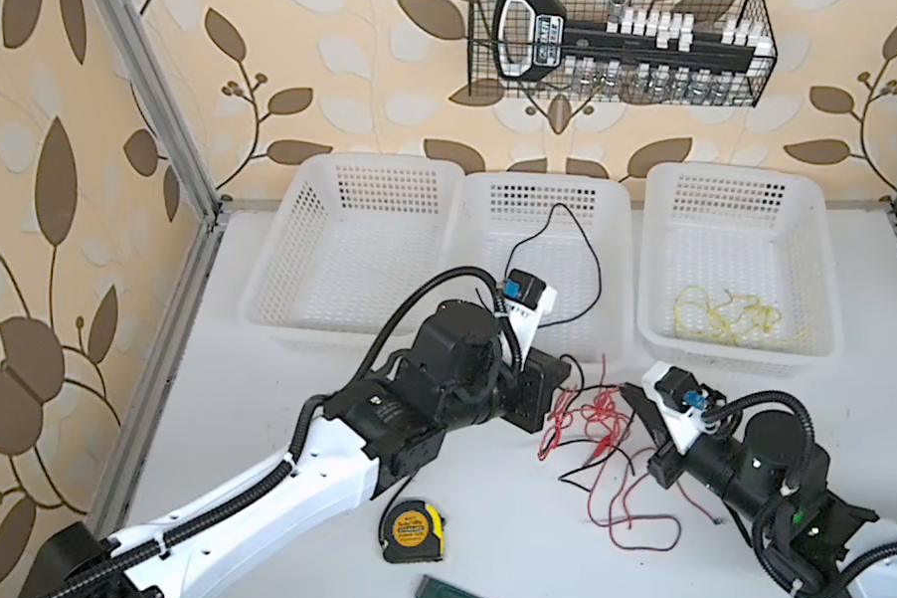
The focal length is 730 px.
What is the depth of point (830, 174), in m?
1.176
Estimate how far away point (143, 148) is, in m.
1.088
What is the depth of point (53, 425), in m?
0.878
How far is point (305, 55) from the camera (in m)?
1.042
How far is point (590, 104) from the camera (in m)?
1.111
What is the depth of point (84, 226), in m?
0.911
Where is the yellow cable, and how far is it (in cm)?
(740, 319), 105.8 cm
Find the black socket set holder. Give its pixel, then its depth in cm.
(534, 34), 85.3 cm
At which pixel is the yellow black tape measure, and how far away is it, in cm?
(416, 531), 85.2 cm
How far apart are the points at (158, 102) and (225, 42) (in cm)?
14.7
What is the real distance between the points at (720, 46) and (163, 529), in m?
0.731
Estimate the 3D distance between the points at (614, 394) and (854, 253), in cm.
58.8
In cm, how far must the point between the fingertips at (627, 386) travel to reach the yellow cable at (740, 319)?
33.1
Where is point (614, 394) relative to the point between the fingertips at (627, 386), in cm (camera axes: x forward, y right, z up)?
1.4, -1.3, -1.1
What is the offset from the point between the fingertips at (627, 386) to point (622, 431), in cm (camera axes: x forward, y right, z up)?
7.0, 0.4, -6.4
